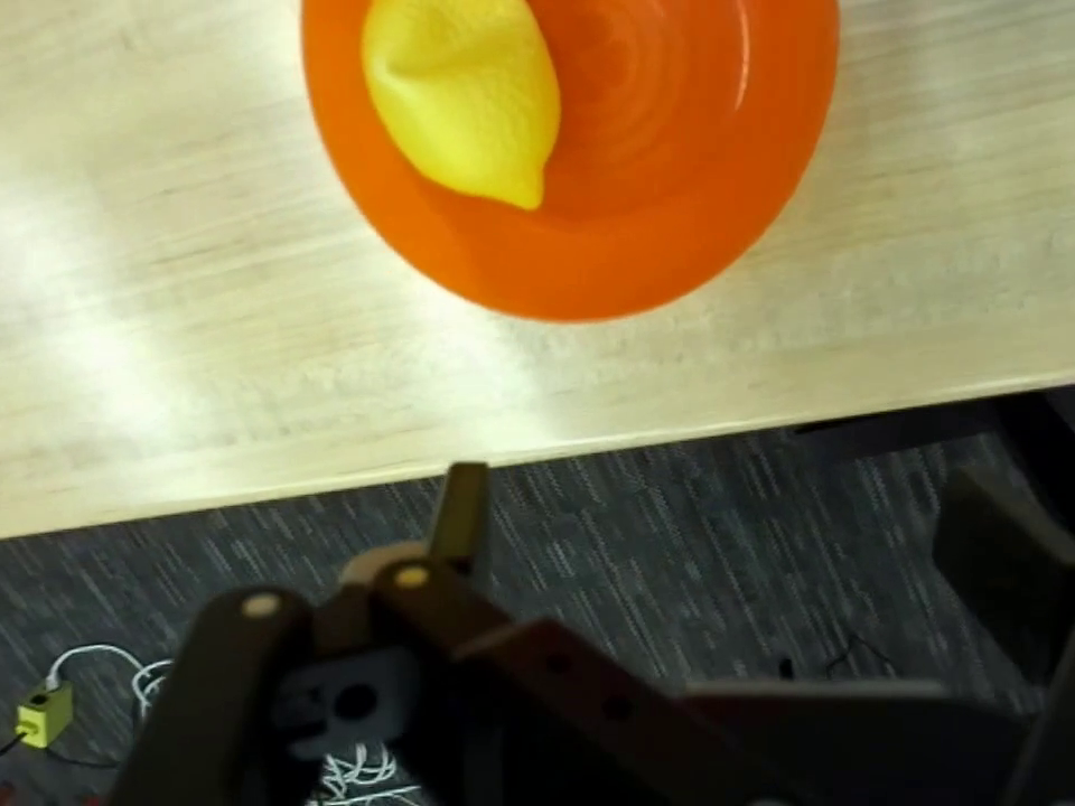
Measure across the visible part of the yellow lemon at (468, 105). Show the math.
Physical span ≈ 4.4 cm
Edge pixels: (373, 105), (560, 105)
Span in pixels = 560 − 373 = 187 px
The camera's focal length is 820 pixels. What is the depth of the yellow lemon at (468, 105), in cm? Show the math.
Depth = focal length × physical span ÷ span in pixels = 820 × 4.4 ÷ 187 = 19.3 cm
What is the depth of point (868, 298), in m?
0.233
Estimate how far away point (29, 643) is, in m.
1.882
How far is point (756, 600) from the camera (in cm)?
146.5
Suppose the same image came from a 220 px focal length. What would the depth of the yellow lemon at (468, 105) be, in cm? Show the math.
Depth = focal length × physical span ÷ span in pixels = 220 × 4.4 ÷ 187 = 5.2 cm
